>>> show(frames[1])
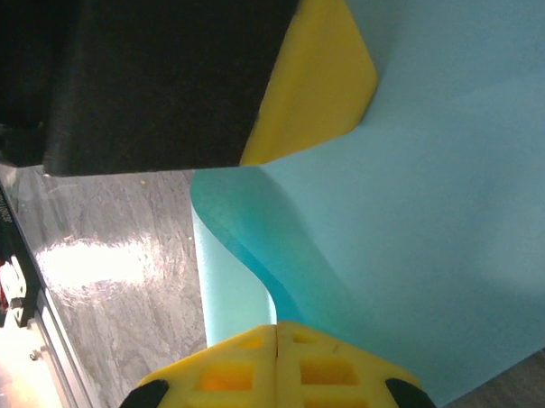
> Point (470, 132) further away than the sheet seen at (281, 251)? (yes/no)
No.
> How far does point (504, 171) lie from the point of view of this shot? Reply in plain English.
Approximately 72 millimetres.
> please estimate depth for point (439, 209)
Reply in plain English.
The depth is 81 millimetres.
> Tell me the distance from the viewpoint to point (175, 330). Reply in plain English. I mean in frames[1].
Maybe 162 millimetres.
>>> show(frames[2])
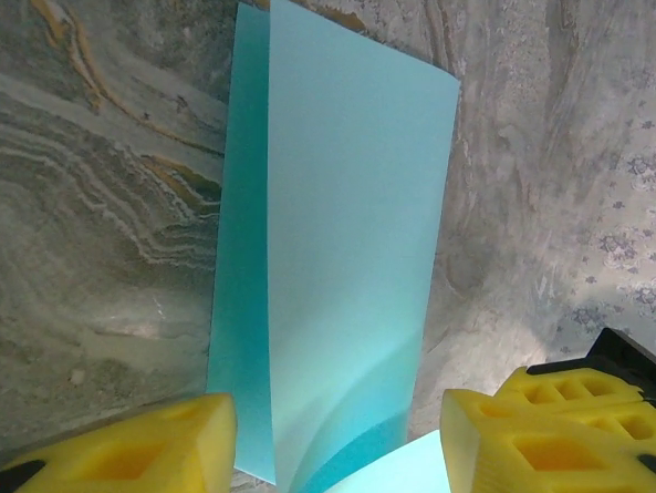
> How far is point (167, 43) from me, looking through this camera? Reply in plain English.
I'd say 69 millimetres.
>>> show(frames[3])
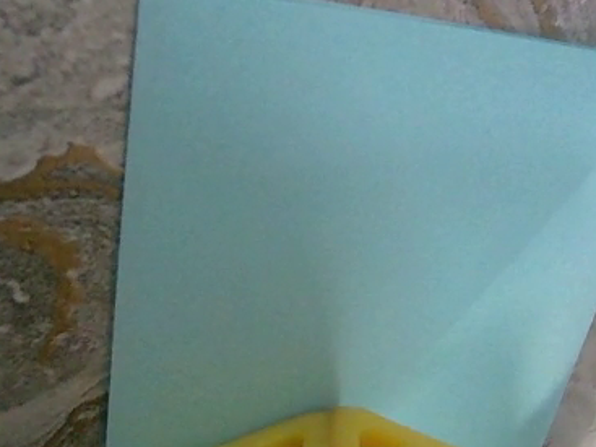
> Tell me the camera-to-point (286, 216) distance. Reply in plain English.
Approximately 72 millimetres.
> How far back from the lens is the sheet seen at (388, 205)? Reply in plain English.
About 81 millimetres.
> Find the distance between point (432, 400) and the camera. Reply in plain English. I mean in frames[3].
108 millimetres, roughly.
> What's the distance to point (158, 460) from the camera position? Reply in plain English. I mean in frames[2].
The depth is 65 millimetres.
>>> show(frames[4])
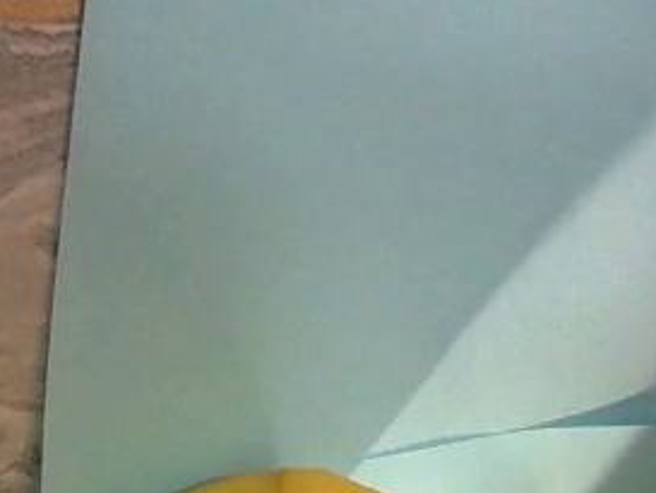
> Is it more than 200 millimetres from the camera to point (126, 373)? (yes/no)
No.
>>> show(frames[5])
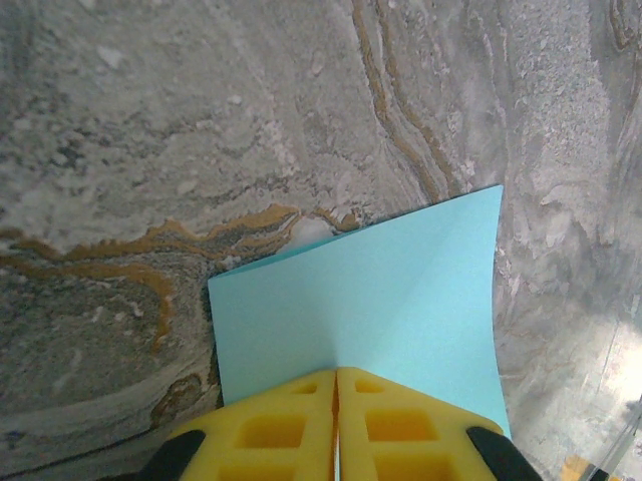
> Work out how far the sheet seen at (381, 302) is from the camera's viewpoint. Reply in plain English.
It's about 98 millimetres away.
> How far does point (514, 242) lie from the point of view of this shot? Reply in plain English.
I'd say 140 millimetres.
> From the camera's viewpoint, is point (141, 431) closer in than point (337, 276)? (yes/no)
Yes.
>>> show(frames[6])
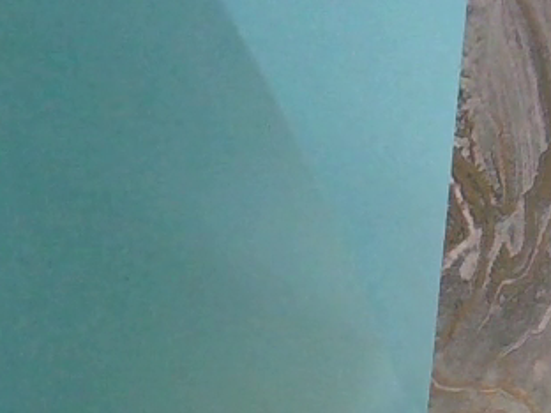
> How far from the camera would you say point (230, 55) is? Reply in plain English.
73 millimetres, roughly.
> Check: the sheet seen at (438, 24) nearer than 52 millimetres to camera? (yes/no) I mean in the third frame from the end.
No.
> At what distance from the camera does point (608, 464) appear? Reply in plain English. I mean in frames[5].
It's about 467 millimetres away.
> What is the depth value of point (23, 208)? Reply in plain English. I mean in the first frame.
Estimated at 311 millimetres.
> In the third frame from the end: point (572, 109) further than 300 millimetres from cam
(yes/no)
No.
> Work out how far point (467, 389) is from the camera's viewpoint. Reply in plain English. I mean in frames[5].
Its depth is about 146 millimetres.
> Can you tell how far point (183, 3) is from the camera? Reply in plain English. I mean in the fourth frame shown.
It's roughly 76 millimetres from the lens.
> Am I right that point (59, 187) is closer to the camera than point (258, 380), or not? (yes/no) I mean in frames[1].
No.
